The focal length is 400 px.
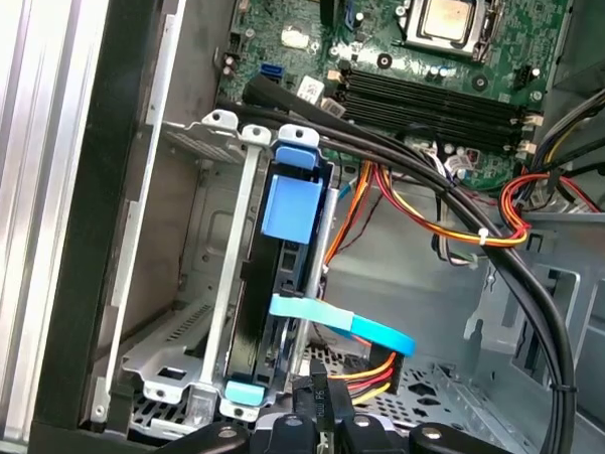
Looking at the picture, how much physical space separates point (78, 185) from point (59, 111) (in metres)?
0.22

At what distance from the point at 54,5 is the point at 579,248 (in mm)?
424

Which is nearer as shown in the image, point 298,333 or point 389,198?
point 298,333

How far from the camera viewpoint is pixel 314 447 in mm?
98

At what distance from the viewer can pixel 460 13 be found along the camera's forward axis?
300mm

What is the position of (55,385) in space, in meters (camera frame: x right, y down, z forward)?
(-0.100, 0.064, 0.158)

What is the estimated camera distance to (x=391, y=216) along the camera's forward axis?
0.33 m

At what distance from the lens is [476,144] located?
303 millimetres

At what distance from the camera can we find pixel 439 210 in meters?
0.26

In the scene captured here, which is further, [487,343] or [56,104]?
[56,104]

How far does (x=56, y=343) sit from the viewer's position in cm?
15.7

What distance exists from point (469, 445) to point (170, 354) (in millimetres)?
152

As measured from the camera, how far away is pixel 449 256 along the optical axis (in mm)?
275

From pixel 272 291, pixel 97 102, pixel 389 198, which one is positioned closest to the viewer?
pixel 97 102

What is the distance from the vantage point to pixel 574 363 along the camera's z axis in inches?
7.86

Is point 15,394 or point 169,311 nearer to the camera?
point 169,311

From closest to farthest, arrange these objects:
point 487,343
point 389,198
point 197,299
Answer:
point 389,198
point 487,343
point 197,299

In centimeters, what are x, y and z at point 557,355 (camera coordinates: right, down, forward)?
(12.9, 6.6, 20.1)

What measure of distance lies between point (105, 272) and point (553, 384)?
0.22 metres

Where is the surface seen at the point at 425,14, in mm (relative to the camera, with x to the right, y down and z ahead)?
(92, -160, 301)

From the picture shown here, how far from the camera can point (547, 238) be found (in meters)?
0.27

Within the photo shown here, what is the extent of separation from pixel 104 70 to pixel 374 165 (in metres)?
0.16

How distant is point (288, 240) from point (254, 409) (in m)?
0.08
